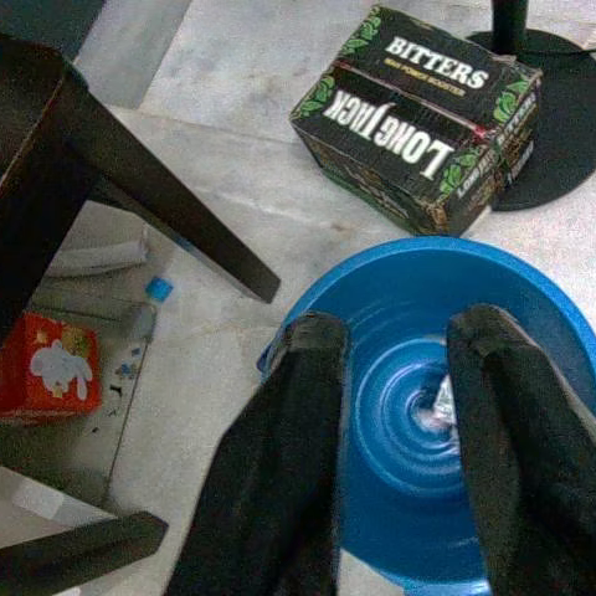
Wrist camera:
1. What would you say the width of the green-and-black carton is, in inches?
9.9
